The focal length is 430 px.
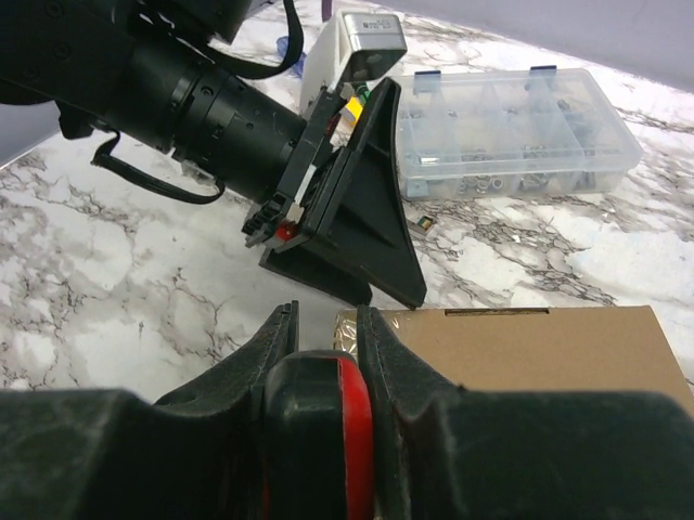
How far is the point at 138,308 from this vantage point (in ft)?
1.06

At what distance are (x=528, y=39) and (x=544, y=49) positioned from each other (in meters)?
0.03

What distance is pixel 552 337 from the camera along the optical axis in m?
0.23

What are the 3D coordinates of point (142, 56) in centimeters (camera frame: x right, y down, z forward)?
(-8.9, -8.8, 18.0)

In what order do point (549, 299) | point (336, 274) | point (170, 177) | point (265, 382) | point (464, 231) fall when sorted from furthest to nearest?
point (170, 177), point (464, 231), point (549, 299), point (336, 274), point (265, 382)

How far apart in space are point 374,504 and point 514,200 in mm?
345

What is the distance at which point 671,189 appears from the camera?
0.38m

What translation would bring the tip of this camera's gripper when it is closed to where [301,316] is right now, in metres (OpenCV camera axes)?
(-0.030, 0.020, 0.166)

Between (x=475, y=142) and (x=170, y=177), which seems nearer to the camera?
(x=475, y=142)

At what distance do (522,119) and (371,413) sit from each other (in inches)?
15.18

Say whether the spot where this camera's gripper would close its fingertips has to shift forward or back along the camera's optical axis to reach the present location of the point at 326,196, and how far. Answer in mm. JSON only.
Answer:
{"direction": "forward", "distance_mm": 52}

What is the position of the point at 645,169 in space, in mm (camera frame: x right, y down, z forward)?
(279, -88, 396)

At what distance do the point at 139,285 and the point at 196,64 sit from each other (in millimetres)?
204

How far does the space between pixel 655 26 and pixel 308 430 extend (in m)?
0.59

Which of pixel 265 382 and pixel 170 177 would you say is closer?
pixel 265 382

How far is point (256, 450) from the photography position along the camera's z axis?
7.4 centimetres

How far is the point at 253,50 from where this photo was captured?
0.54 metres

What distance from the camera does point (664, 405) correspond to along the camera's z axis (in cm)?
3.3

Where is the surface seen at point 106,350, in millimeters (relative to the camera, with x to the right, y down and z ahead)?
(-175, 63, 303)

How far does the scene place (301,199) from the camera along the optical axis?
0.21m

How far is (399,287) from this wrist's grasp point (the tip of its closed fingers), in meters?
0.09

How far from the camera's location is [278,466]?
0.239 feet

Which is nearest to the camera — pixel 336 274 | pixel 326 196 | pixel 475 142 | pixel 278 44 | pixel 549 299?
pixel 326 196

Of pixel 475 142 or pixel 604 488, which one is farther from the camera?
pixel 475 142

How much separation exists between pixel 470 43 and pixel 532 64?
84mm

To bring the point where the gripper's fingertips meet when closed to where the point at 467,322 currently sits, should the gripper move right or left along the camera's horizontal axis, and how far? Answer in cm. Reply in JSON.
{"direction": "right", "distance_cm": 7.1}

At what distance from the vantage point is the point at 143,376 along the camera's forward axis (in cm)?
29.1
